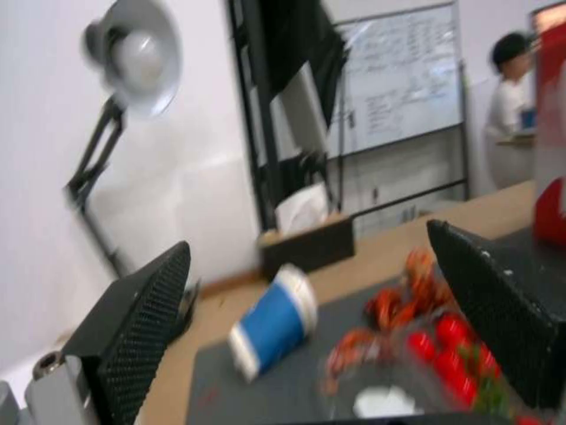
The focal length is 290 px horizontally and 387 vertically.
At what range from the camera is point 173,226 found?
65.6 centimetres

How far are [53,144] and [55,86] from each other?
0.084 m

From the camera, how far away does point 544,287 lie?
0.236ft

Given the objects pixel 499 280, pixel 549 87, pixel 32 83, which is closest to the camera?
pixel 499 280

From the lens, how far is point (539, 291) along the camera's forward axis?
7.1cm

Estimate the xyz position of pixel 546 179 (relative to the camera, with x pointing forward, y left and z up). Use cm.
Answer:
(43.0, -39.8, 4.0)

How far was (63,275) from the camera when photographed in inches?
23.11

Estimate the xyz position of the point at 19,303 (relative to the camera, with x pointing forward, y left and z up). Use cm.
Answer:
(56.3, 51.8, -13.1)

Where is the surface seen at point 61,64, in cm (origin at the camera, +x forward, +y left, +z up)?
(55.8, 43.4, 22.0)

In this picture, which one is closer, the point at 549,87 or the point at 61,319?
the point at 549,87

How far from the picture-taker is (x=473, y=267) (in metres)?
0.088

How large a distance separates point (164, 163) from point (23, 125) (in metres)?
0.253

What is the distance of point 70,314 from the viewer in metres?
0.596

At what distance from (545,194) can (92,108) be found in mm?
814

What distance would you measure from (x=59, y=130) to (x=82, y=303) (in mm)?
269

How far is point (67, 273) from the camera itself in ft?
1.930

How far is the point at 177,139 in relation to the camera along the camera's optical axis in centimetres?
65.0

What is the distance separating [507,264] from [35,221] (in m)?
0.732

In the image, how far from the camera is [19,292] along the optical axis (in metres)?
0.562

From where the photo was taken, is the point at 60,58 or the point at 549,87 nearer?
the point at 549,87

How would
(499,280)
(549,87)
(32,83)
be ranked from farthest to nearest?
(32,83) → (549,87) → (499,280)

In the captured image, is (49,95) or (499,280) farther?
(49,95)
